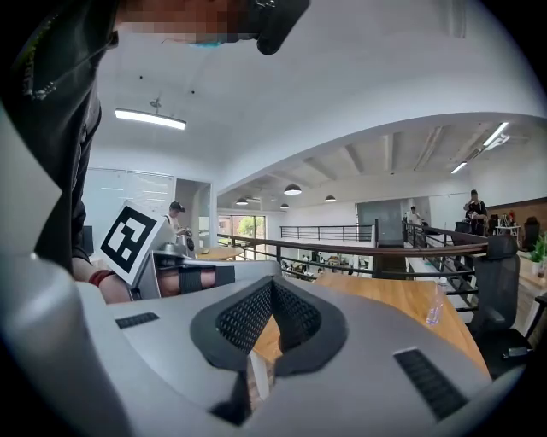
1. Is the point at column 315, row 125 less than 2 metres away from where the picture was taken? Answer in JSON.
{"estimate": true}
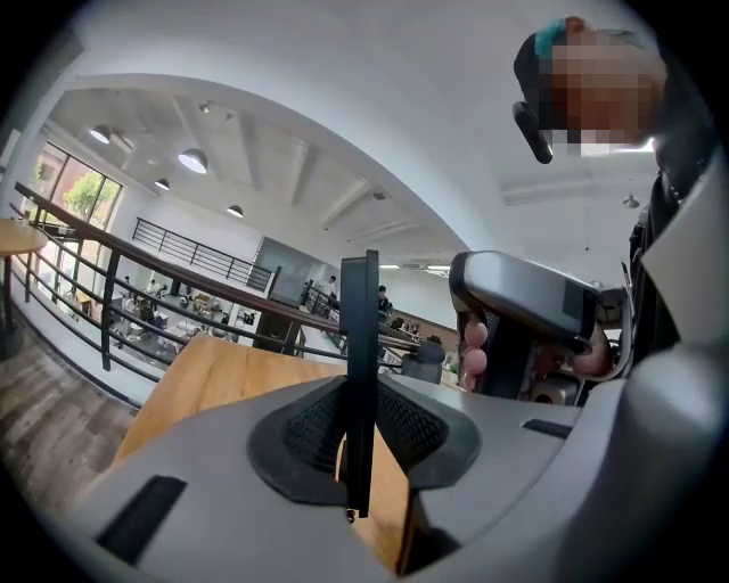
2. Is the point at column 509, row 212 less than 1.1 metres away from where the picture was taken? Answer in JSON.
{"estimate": false}
